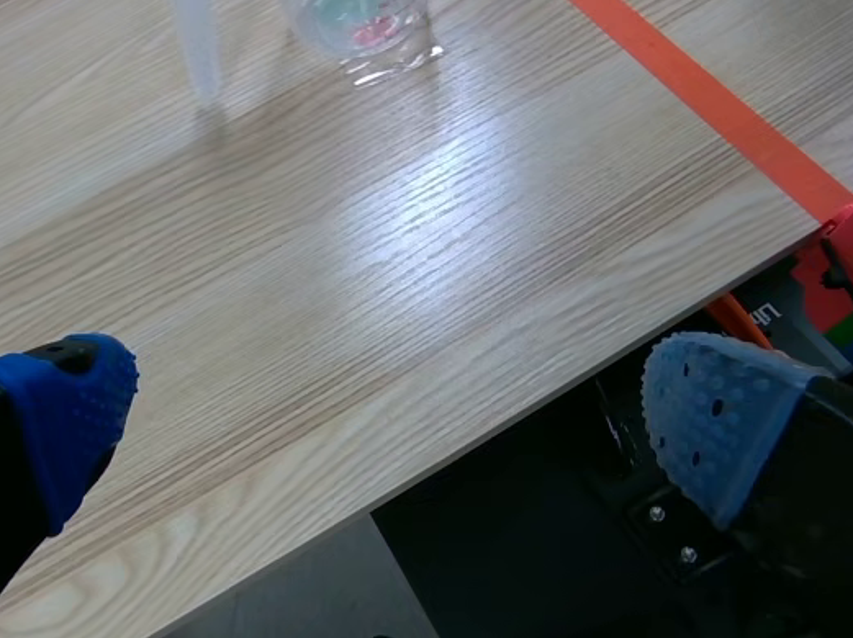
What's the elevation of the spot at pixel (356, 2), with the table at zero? roughly 3.3 cm
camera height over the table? roughly 25.1 cm
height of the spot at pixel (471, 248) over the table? roughly 0.0 cm
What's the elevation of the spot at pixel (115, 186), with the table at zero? roughly 0.0 cm
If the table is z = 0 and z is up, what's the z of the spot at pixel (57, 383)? roughly 17.3 cm
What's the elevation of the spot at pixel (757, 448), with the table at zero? roughly 16.1 cm
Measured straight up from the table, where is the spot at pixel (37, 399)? roughly 17.6 cm
